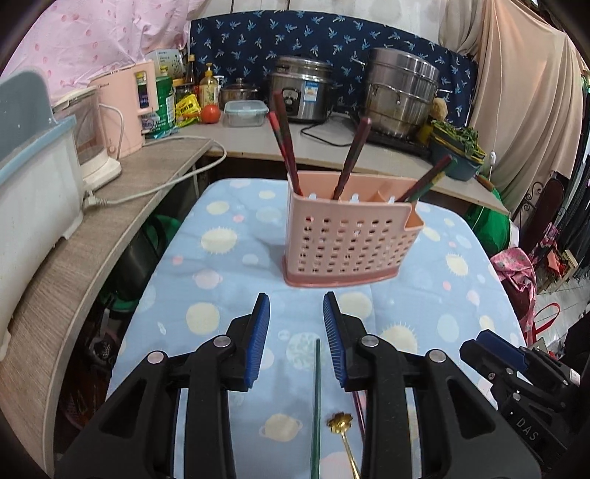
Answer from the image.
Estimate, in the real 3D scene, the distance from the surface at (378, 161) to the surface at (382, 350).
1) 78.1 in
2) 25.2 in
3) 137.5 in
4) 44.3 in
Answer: 2
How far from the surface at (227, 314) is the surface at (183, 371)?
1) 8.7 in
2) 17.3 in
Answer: 1
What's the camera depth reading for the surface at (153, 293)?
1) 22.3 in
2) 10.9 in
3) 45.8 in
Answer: 2
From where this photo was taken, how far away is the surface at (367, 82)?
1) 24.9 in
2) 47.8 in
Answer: 1
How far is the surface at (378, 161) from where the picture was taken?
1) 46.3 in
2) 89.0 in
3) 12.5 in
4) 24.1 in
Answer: 4
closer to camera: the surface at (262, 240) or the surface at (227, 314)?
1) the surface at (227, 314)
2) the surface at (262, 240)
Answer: 1
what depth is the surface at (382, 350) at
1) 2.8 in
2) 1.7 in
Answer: 1
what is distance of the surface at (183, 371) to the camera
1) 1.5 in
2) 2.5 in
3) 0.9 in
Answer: 2
